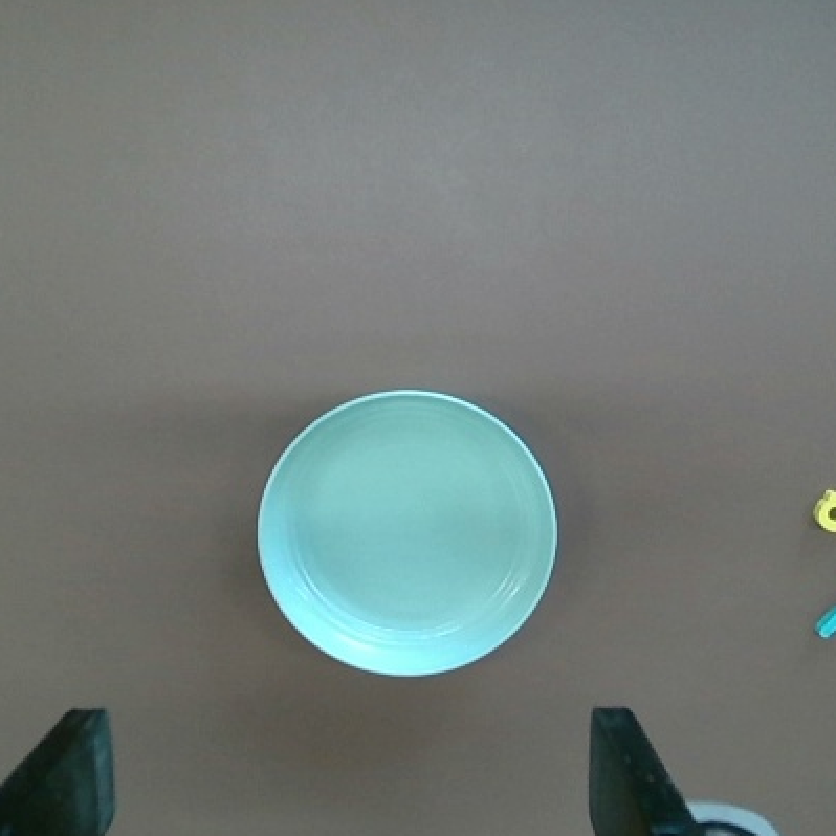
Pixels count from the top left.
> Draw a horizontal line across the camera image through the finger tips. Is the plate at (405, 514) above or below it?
above
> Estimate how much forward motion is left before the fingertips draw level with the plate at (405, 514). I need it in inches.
15.4 inches
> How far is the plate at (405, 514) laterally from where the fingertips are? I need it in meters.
right: 0.010 meters
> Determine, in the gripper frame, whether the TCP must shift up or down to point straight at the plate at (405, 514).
down
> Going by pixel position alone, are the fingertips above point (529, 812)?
yes
